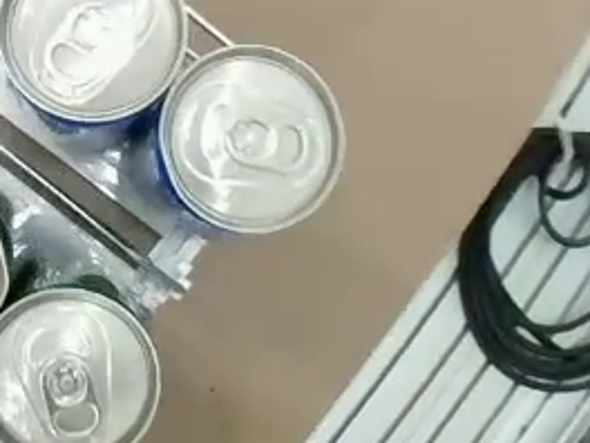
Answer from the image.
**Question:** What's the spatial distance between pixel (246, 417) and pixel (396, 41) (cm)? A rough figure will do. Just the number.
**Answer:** 19

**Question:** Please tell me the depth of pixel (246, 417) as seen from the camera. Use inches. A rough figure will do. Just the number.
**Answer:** 14

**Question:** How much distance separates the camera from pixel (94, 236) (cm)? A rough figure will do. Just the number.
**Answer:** 34

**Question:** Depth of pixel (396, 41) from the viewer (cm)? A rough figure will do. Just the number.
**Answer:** 38

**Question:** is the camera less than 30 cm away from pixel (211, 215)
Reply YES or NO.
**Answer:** YES.

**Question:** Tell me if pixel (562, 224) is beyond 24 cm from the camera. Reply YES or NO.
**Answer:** YES.

